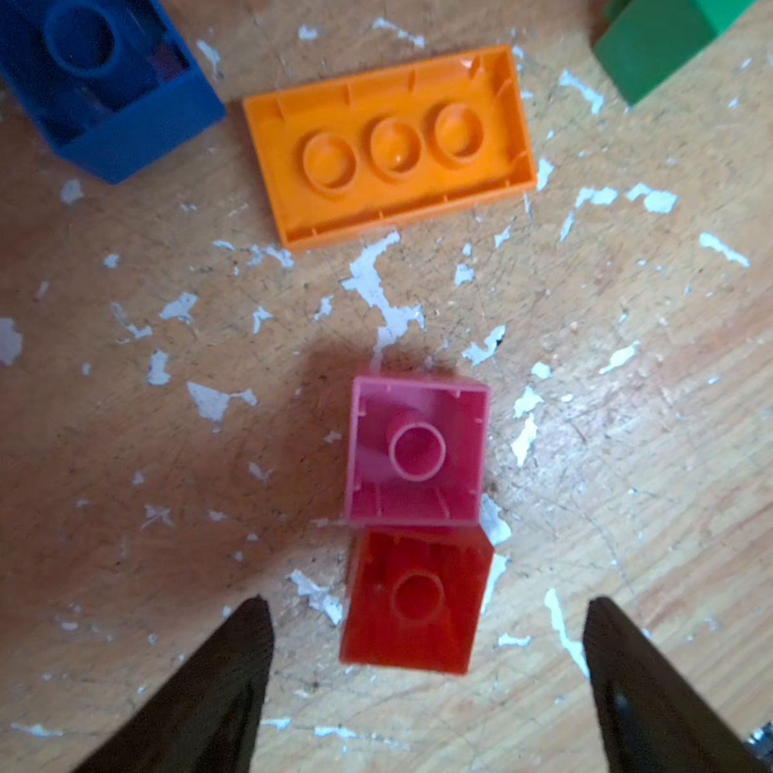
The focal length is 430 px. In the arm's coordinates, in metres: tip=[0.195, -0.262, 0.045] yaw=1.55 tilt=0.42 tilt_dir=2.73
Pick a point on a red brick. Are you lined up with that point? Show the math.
Red brick: at (413, 601)
Spot straight below the gripper: (417, 585)
Gap right in the image ≈ -0.001 m
Gap up in the image ≈ -0.005 m
Image right, in the arm's axes = (cos(yaw), sin(yaw)) = (cos(1.55), sin(1.55)) = (0.021, 1.000)
Image up, in the arm's axes = (-sin(yaw), cos(yaw)) = (-1.000, 0.021)
Move = gap right * image right + gap up * image up = -0.001 * (0.021, 1.000) + (-0.005) * (-1.000, 0.021) = (0.005, -0.001) m
Target = tip + move = (0.195, -0.262) + (0.005, -0.001) = (0.200, -0.263) m
Length of the move = sqrt(0.005^2 + (-0.001)^2) = 0.005 m
Lined up (within 0.02 m)? 0.005 < 0.02, so yes
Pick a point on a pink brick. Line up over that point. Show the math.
Pink brick: at (415, 451)
Spot straight below the gripper: (417, 585)
Gap right in the image ≈ -0.001 m
Gap up in the image ≈ 0.032 m
Image right, in the arm's axes = (cos(yaw), sin(yaw)) = (cos(1.55), sin(1.55)) = (0.021, 1.000)
Image up, in the arm's axes = (-sin(yaw), cos(yaw)) = (-1.000, 0.021)
Move = gap right * image right + gap up * image up = -0.001 * (0.021, 1.000) + 0.032 * (-1.000, 0.021) = (-0.032, 0.000) m
Target = tip + move = (0.195, -0.262) + (-0.032, 0.000) = (0.163, -0.262) m
Length of the move = sqrt((-0.032)^2 + 0.000^2) = 0.032 m
Lined up already (within 0.02 m)? 0.032 >= 0.02, so no
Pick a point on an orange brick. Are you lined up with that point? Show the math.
Orange brick: at (390, 145)
Spot straight below the gripper: (417, 585)
Gap right in the image ≈ -0.005 m
Gap up in the image ≈ 0.101 m
Image right, in the arm's axes = (cos(yaw), sin(yaw)) = (cos(1.55), sin(1.55)) = (0.021, 1.000)
Image up, in the arm's axes = (-sin(yaw), cos(yaw)) = (-1.000, 0.021)
Move = gap right * image right + gap up * image up = -0.005 * (0.021, 1.000) + 0.101 * (-1.000, 0.021) = (-0.101, -0.003) m
Target = tip + move = (0.195, -0.262) + (-0.101, -0.003) = (0.094, -0.265) m
Length of the move = sqrt((-0.101)^2 + (-0.003)^2) = 0.101 m
Lined up (within 0.02 m)? 0.101 >= 0.02, so no
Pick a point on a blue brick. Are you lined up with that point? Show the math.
Blue brick: at (101, 87)
Spot straight below the gripper: (417, 585)
Gap right in the image ≈ -0.064 m
Gap up in the image ≈ 0.105 m
Image right, in the arm's axes = (cos(yaw), sin(yaw)) = (cos(1.55), sin(1.55)) = (0.021, 1.000)
Image up, in the arm's axes = (-sin(yaw), cos(yaw)) = (-1.000, 0.021)
Move = gap right * image right + gap up * image up = -0.064 * (0.021, 1.000) + 0.105 * (-1.000, 0.021) = (-0.106, -0.062) m
Target = tip + move = (0.195, -0.262) + (-0.106, -0.062) = (0.089, -0.324) m
Length of the move = sqrt((-0.106)^2 + (-0.062)^2) = 0.123 m
Lined up (within 0.02 m)? 0.123 >= 0.02, so no
